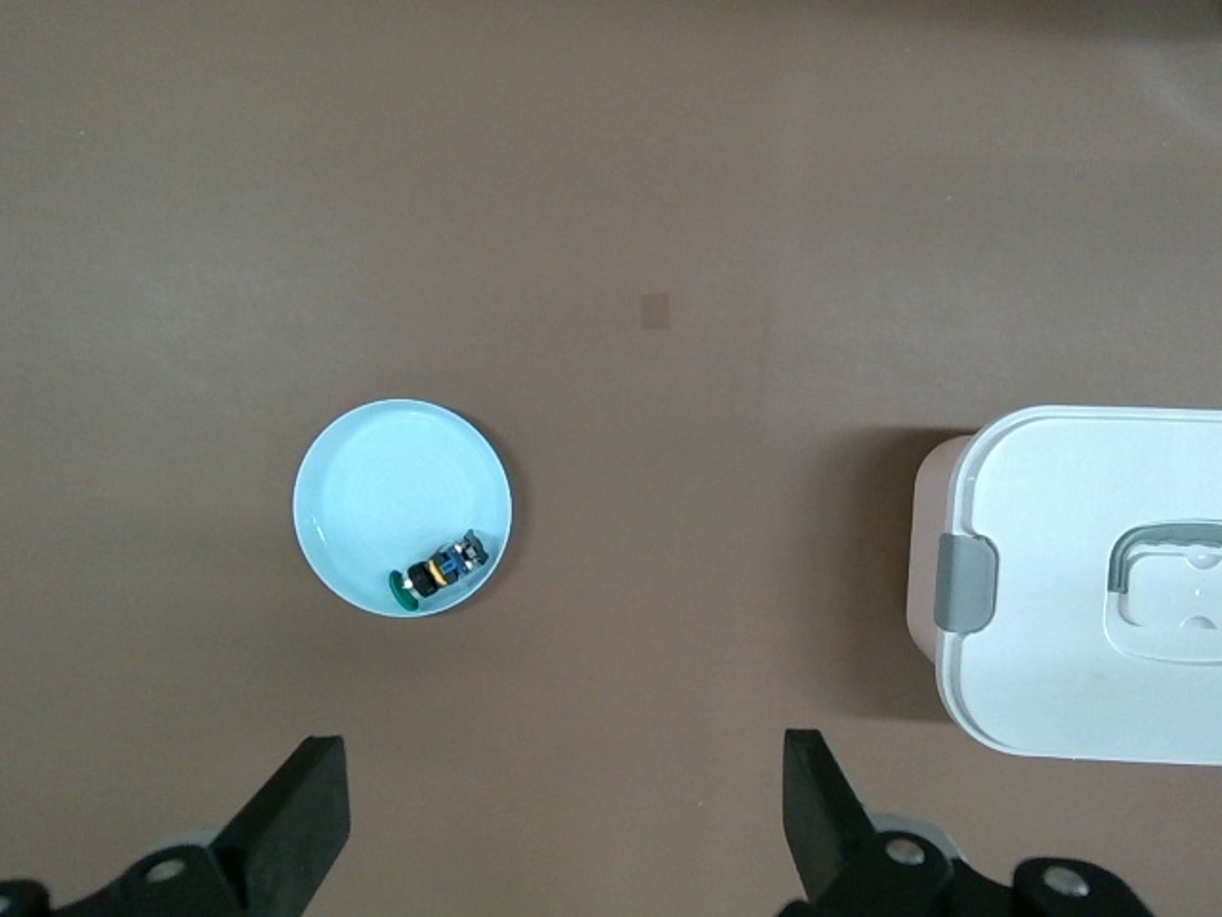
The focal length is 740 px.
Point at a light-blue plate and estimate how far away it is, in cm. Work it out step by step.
Position in the image: (373, 495)
Edge pixels: (293, 509), (512, 509)
Span in the image = 512 − 293 = 219 px
Actual span ≈ 18.7 cm
Distance = focal length × actual span / span in the image = 740 × 18.7 / 219 = 63.2 cm
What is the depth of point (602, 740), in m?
0.65
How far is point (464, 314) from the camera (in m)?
0.63
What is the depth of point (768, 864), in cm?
66.0
